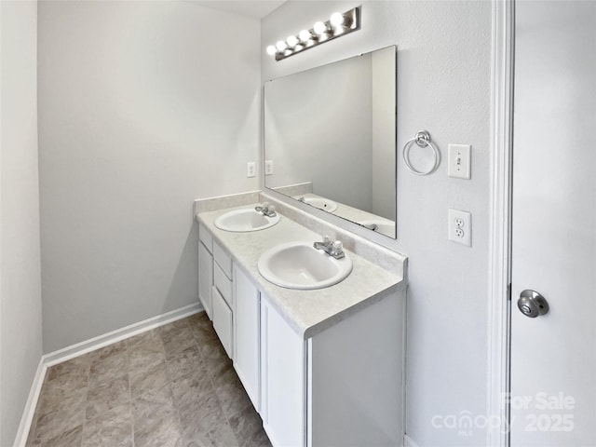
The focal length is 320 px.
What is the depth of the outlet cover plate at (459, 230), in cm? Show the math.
Opposite edges: (459, 210), (459, 243)
True size ≈ 11.8 cm
Size in the image = 243 - 210 = 33 px
Distance from the camera = focal length * true size / size in the image = 320 * 11.8 / 33 = 114.4 cm
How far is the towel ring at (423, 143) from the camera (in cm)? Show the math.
Opposite edges: (422, 130), (422, 175)
True size ≈ 17.5 cm
Size in the image = 175 - 130 = 45 px
Distance from the camera = focal length * true size / size in the image = 320 * 17.5 / 45 = 124.4 cm
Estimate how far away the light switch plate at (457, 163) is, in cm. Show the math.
Opposite edges: (459, 144), (459, 178)
True size ≈ 12.0 cm
Size in the image = 178 - 144 = 34 px
Distance from the camera = focal length * true size / size in the image = 320 * 12.0 / 34 = 112.9 cm
